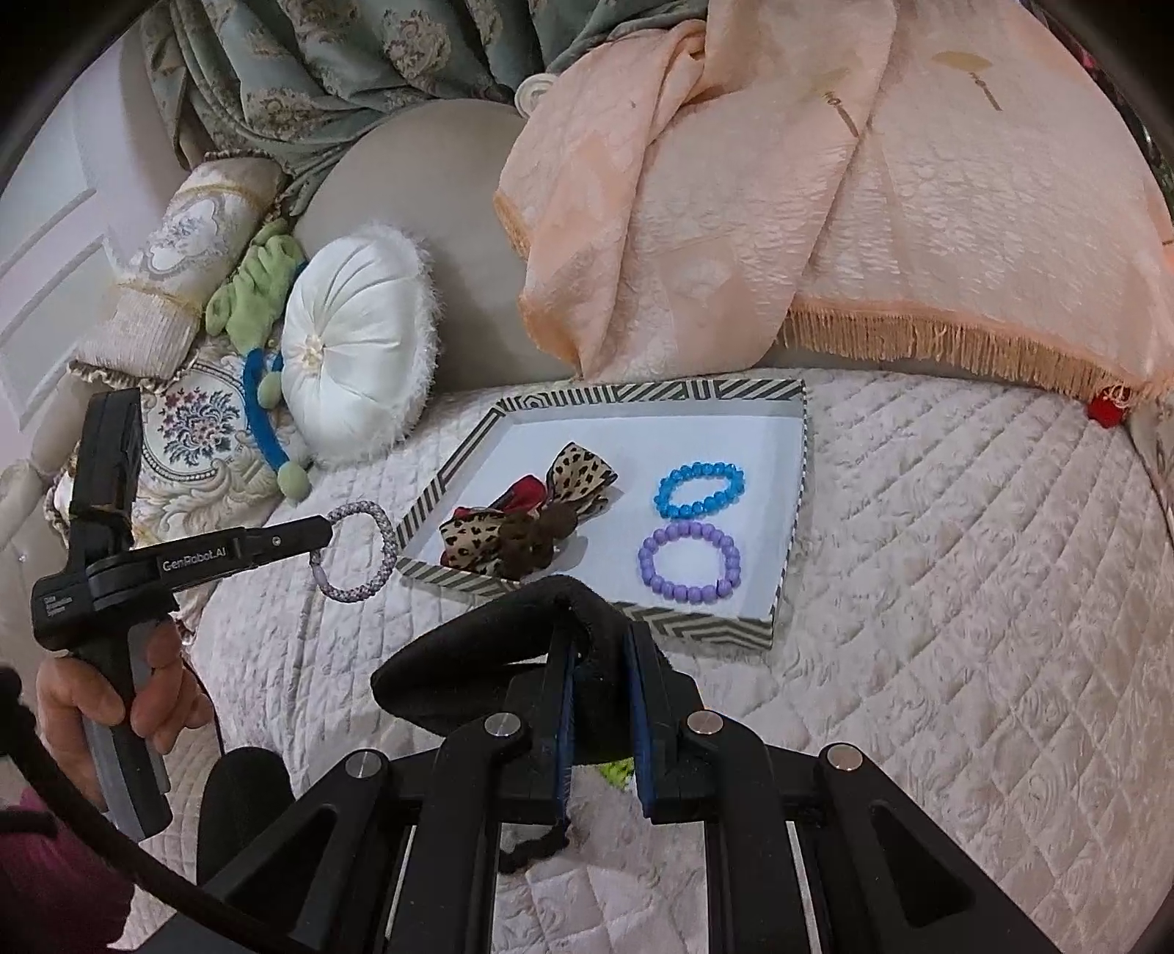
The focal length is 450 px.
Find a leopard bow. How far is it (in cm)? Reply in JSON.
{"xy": [507, 538], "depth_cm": 31.0}
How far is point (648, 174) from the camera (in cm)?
35.9
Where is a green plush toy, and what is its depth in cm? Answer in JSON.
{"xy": [246, 306], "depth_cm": 64.3}
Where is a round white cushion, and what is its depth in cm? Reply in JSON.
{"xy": [360, 329], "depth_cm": 52.4}
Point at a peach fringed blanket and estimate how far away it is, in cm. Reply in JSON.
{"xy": [878, 180], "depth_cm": 23.8}
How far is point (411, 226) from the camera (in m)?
0.542
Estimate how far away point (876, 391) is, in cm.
34.5
